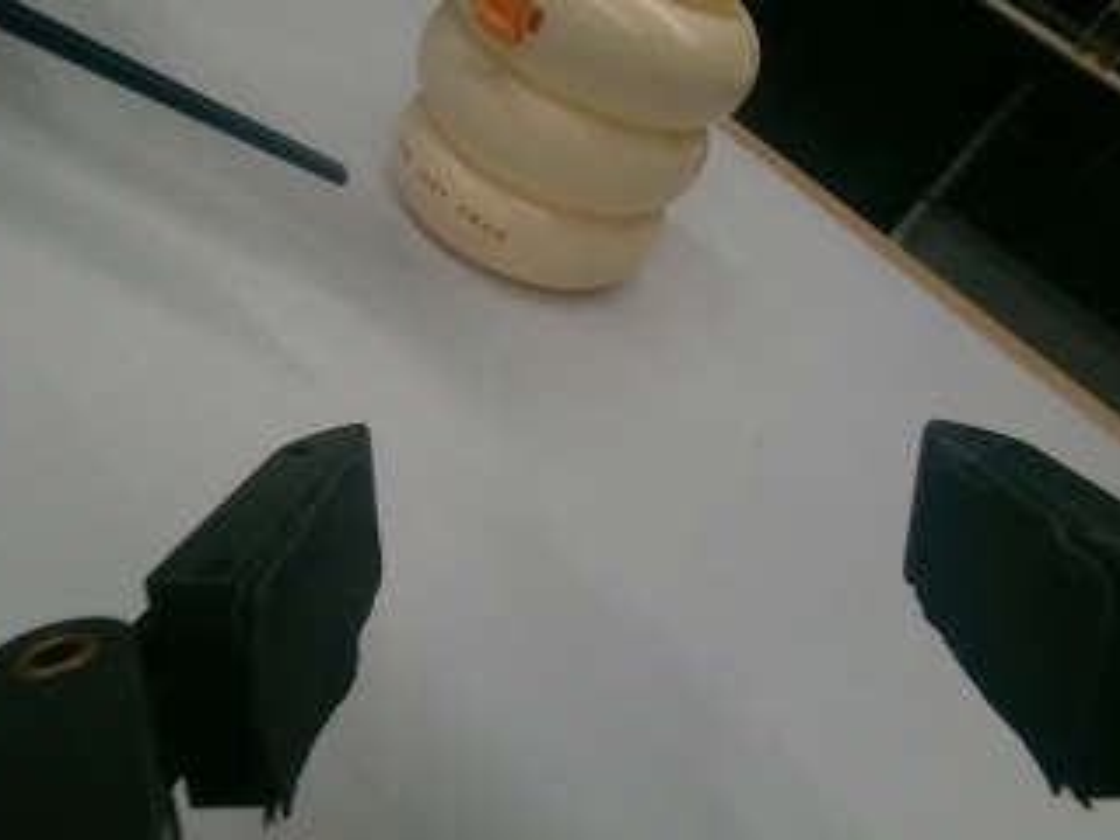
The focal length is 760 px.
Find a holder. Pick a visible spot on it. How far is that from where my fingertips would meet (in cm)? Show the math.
Where the fingertips would meet: at (639, 464), depth ≈ 11.2 cm
Holder: at (575, 141), depth ≈ 22.5 cm
Forward = object depth − fingertip depth = 22.5 − 11.2 = 11.3 cm
Right of the fingertips ≈ -1.0 cm
Down from the fingertips ≈ -8.9 cm
Distance = √(forward² + right² + down²) = √(11.3² + (-1.0)² + (-8.9)²) = 14.4 cm
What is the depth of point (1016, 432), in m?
0.35
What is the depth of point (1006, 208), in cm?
164.3
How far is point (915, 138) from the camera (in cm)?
181.4
